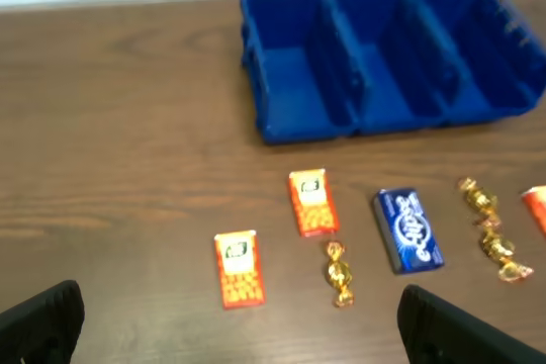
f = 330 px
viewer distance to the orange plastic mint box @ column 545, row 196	323 mm.
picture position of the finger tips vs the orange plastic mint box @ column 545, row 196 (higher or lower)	Lower.
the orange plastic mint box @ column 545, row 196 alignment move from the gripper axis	Right 295 mm; down 82 mm.
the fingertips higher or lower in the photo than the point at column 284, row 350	Higher.
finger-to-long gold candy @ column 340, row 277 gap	219 mm.
